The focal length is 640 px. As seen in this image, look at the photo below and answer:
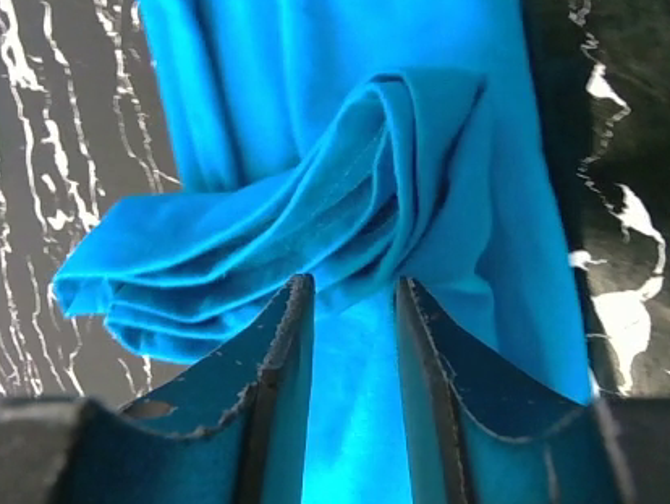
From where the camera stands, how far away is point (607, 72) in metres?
0.15

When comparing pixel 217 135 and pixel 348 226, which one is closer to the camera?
pixel 348 226

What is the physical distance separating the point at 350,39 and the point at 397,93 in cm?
3.0

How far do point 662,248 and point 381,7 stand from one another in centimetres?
9.8

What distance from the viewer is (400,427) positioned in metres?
0.20

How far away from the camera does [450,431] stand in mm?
70

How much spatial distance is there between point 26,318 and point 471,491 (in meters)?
0.39

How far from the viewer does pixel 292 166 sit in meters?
0.21

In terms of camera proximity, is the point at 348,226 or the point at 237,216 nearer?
the point at 348,226

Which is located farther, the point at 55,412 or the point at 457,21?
the point at 457,21

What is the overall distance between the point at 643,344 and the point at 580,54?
0.08 metres

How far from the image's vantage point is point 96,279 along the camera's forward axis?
217 millimetres

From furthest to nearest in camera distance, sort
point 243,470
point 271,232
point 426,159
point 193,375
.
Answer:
point 271,232 → point 426,159 → point 193,375 → point 243,470

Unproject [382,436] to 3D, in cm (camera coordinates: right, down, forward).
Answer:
(1.5, 5.8, 20.4)

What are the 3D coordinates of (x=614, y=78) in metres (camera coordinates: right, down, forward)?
(0.070, -0.043, 0.153)

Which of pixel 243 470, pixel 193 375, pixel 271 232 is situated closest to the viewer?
pixel 243 470

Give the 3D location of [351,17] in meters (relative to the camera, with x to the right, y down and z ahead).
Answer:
(0.005, -0.066, 0.175)

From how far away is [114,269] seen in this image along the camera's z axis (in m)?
0.21

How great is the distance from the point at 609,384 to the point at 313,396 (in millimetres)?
90

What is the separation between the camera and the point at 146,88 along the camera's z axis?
0.27 metres

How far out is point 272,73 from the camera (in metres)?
0.20

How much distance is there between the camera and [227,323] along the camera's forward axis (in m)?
0.20
